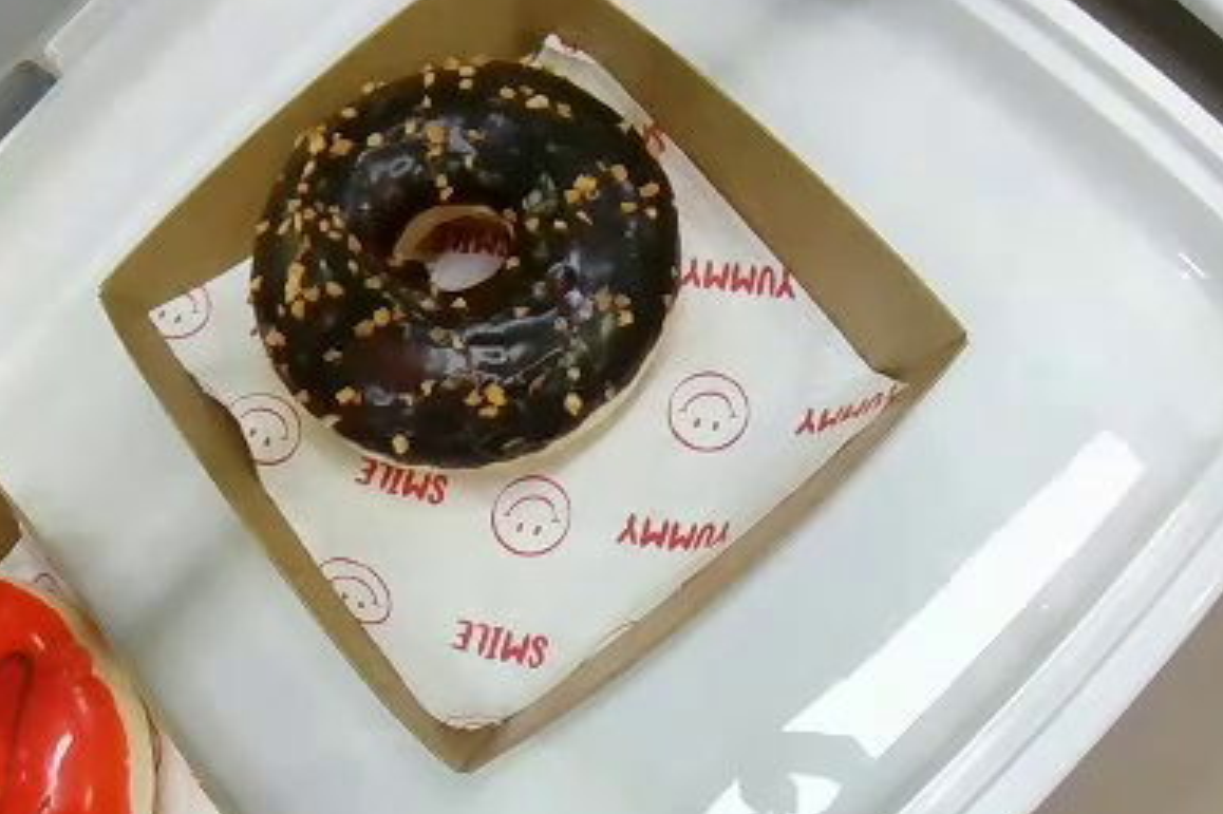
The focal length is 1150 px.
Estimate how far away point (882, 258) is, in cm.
21.9
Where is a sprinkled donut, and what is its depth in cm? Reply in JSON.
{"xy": [429, 375], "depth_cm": 22.5}
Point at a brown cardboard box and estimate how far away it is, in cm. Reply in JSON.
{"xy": [502, 1], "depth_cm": 23.9}
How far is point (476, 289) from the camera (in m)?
0.229
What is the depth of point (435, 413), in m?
0.226
